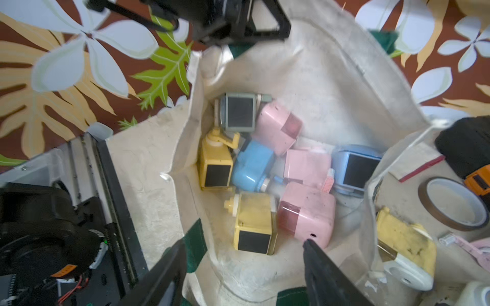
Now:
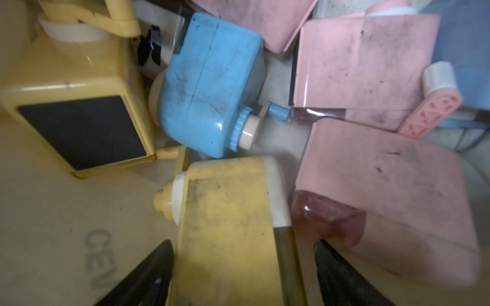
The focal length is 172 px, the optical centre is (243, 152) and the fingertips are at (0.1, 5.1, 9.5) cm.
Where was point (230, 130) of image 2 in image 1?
[258, 182]
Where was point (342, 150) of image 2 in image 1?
[296, 191]
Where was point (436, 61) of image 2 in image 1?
[330, 168]
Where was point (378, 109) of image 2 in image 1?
[313, 182]
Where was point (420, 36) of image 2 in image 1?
[325, 160]
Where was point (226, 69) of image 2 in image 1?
[260, 160]
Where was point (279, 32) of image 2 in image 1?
[280, 150]
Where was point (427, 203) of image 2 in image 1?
[319, 207]
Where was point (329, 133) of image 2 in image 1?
[292, 186]
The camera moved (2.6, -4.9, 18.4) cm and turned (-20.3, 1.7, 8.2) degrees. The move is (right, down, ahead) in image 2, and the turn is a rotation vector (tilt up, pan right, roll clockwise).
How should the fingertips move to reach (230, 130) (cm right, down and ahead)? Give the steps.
Match in image 1: (258, 182)
Lens distortion: small
Without the rotation = (258, 182) rotated by (20.3, -1.7, -8.2) degrees = (253, 119)
Shift in x = 253 - 230 = 23 px
Pixels from centre = 253 - 243 = 10 px
Depth = (focal length · move right - pixels from centre · move ahead) / shift = (172 · 2.6 - 10 · 18.4) / 23 = (447.2 - 184) / 23 = 263.2 / 23 = 11.4 cm
Right of the camera ≈ -0.9 cm
Down from the camera ≈ -1.3 cm
Offset = (right, down, depth) - fingertips = (-0.9, -1.3, 11.4) - (0.1, 5.1, 9.5) = (-1.0, -6.4, 1.9) cm
Would closing now pinch that exact spot? no
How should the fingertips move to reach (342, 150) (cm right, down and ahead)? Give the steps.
Match in image 1: (296, 191)
Lens distortion: small
Without the rotation = (296, 191) rotated by (20.3, -1.7, -8.2) degrees = (291, 122)
Shift in x = 291 - 342 = -51 px
Pixels from centre = 291 - 243 = 48 px
Depth = (focal length · move right - pixels from centre · move ahead) / shift = (172 · 2.6 - 48 · 18.4) / (-51) = (447.2 - 883.2) / (-51) = -436 / (-51) = 8.5 cm
Right of the camera = (x - centre x) · depth / focal length = (342 - 243) · 8.5 / 172 = 4.9 cm
Down from the camera = (y - centre y) · depth / focal length = (150 - 152) · 8.5 / 172 = -0.1 cm
Offset = (right, down, depth) - fingertips = (4.9, -0.1, 8.5) - (0.1, 5.1, 9.5) = (4.8, -5.2, -1.0) cm
Would closing now pinch that exact spot? no
